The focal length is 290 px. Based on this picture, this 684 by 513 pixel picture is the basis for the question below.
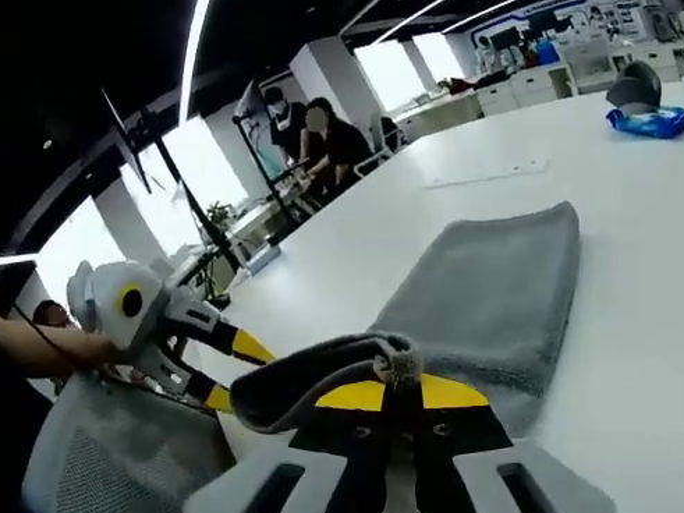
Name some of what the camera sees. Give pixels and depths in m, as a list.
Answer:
- towel (489, 297): 0.231 m

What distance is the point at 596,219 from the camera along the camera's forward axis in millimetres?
223

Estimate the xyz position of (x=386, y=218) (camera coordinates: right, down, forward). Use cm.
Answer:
(8.8, -7.7, 57.9)

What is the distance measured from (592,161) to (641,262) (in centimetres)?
25.2

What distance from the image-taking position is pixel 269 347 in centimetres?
40.8

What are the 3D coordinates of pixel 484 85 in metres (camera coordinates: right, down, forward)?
(1.334, -1.698, 2.300)

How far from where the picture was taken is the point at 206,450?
255 mm

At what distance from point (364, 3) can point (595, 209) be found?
4.858 metres

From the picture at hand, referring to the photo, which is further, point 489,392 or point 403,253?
point 403,253

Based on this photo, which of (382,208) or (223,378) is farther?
(382,208)

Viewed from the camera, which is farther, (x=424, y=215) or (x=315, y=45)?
(x=315, y=45)

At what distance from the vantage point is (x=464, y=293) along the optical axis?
0.843 ft

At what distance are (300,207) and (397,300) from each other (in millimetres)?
2267

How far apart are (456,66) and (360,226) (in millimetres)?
6498

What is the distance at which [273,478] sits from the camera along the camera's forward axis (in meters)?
0.053

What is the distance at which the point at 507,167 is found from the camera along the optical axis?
1.496 feet

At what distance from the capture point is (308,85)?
14.115ft

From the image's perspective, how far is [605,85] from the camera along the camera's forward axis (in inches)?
51.42
